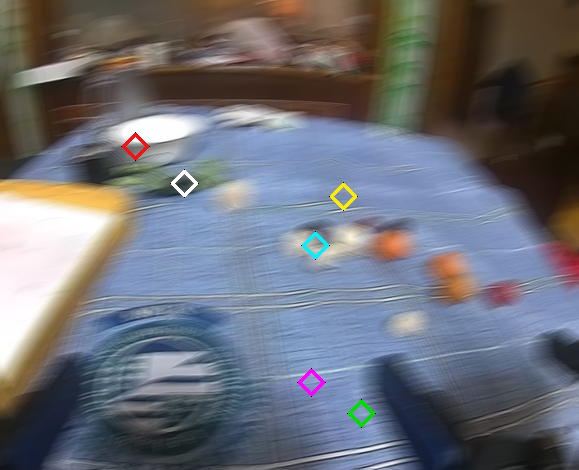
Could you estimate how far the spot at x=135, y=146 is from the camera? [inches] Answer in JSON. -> {"value_in": 17.4}
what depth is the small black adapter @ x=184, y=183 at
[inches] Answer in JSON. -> {"value_in": 16.3}
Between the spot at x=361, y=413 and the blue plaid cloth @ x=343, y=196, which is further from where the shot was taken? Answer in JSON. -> {"value": "blue plaid cloth @ x=343, y=196"}
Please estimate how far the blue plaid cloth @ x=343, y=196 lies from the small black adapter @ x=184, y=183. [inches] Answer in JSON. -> {"value_in": 8.6}
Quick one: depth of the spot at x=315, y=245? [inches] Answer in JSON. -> {"value_in": 14.7}
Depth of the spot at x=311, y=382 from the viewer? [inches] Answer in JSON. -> {"value_in": 9.3}
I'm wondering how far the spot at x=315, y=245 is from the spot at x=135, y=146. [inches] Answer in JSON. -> {"value_in": 11.6}
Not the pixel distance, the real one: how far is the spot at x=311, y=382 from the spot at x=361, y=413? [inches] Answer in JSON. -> {"value_in": 1.8}
